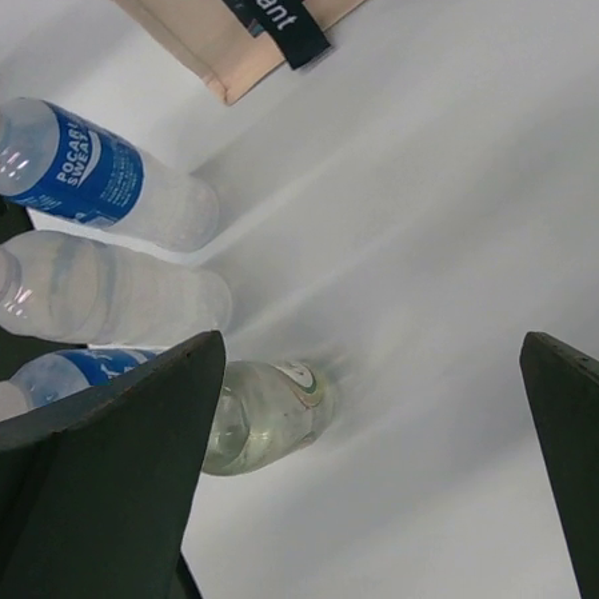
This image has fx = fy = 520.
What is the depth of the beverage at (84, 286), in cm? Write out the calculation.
Real span ≈ 5.7 cm
Endpoints: (75, 341), (92, 241)
Apparent span = √((92 − 75)² + (341 − 241)²) = 101 px
Depth = focal length × real span ÷ apparent span = 520 × 5.7 ÷ 101 = 29.3 cm
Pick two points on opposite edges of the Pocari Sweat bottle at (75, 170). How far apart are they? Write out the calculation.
Real span ≈ 5.9 cm
Endpoints: (60, 216), (91, 123)
Apparent span = √((91 − 60)² + (216 − 123)²) = 98 px
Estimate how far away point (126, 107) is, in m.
0.481
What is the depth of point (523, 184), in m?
0.376
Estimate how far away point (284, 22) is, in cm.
39.9
